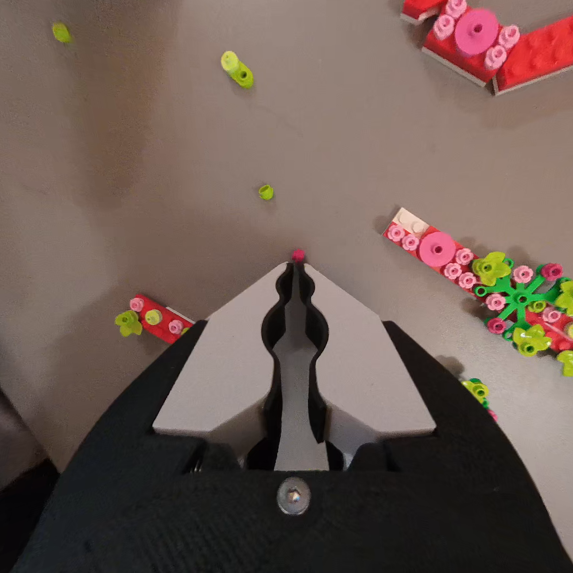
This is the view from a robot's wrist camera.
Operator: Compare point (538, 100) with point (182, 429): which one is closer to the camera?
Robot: point (182, 429)
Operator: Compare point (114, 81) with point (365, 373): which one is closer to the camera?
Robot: point (365, 373)
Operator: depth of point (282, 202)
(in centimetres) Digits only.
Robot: 15.2
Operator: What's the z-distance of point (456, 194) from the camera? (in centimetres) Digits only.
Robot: 13.9
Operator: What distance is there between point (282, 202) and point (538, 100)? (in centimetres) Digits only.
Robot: 12.3
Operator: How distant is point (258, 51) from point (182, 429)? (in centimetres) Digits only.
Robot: 16.3
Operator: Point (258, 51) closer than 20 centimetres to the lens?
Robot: Yes
